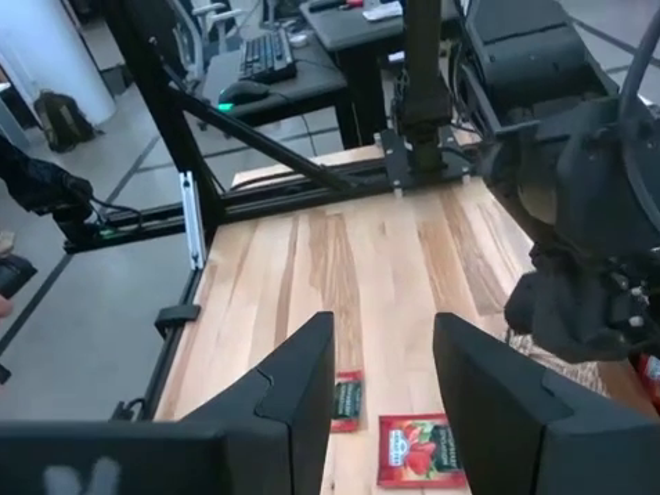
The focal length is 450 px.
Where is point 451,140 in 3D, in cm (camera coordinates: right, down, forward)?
(20.1, -17.6, 73.3)

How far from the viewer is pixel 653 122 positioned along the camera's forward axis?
0.207m

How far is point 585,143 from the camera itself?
0.209 metres

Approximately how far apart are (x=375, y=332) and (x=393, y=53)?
2.419 feet

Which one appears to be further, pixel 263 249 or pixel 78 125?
pixel 78 125

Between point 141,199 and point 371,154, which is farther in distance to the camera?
point 141,199

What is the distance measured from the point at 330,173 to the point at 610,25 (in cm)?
386.0

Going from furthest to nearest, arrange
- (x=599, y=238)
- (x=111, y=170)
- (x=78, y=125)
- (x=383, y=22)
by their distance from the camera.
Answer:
(x=78, y=125)
(x=111, y=170)
(x=383, y=22)
(x=599, y=238)

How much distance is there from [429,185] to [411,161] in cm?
5.0

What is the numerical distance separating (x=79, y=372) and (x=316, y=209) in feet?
5.103

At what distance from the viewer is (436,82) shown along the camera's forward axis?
59.1cm

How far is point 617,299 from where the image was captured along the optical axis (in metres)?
0.254

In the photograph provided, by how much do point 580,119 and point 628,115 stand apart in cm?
2.0

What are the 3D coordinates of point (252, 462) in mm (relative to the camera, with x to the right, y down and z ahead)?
(-7, 21, 43)

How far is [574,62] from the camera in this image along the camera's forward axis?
267mm

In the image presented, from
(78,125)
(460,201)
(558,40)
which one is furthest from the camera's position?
(78,125)

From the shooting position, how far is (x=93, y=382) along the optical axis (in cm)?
174.6

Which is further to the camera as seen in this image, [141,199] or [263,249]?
[141,199]

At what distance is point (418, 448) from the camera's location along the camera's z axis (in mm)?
386

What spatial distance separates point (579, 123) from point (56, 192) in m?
0.753

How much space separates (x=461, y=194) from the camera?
2.214 feet

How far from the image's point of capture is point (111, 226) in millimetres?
813

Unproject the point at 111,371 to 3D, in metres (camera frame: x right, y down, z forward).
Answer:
(-0.855, 0.486, 1.768)
